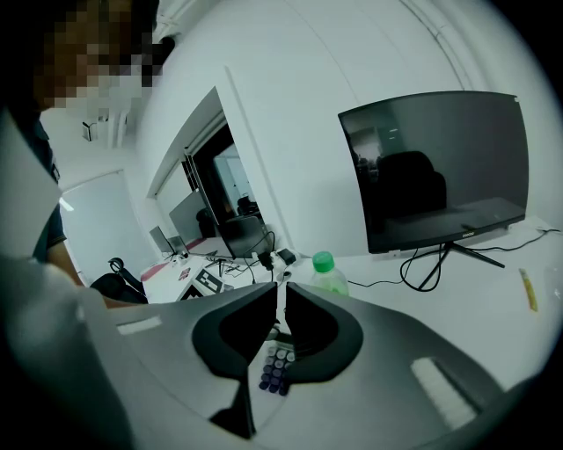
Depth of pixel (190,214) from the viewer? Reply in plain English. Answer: The distance between the lens and pixel (190,214) is 24.4 in.
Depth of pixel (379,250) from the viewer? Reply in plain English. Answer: The distance between the lens and pixel (379,250) is 12.6 in.
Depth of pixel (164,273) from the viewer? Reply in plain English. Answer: The distance between the lens and pixel (164,273) is 39.1 in.
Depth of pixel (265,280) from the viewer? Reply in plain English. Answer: The distance between the lens and pixel (265,280) is 21.2 in.
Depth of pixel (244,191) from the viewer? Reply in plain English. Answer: The distance between the lens and pixel (244,191) is 39.1 in.
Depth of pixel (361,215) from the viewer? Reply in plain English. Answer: The distance between the lens and pixel (361,215) is 20.0 in.
